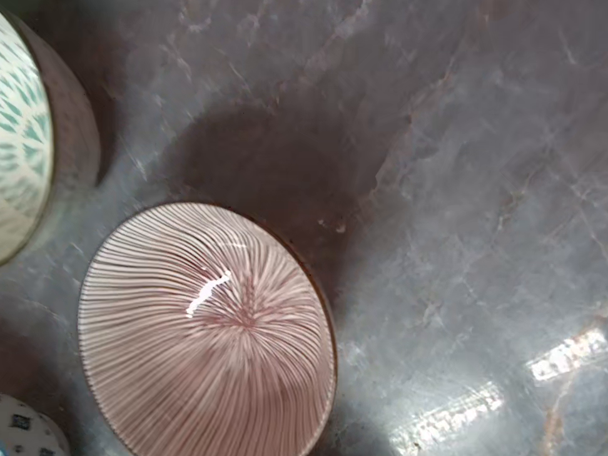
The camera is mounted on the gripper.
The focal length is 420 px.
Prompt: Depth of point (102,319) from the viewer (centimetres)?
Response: About 18.7 cm.

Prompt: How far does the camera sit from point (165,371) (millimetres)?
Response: About 203 mm.

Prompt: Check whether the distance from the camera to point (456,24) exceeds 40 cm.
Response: No.

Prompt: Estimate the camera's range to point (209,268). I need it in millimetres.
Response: About 210 mm.

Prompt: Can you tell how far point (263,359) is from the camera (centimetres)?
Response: About 21.0 cm.

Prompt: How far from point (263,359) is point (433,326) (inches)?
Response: About 3.4 in.

